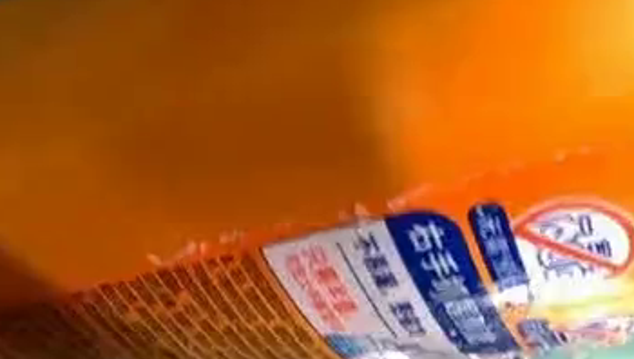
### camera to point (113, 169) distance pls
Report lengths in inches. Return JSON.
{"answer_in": 4.3}

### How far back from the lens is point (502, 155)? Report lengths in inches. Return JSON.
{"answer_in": 3.7}

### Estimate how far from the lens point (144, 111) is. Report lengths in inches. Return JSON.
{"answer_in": 4.2}

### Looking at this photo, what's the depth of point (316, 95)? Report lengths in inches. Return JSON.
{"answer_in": 3.9}

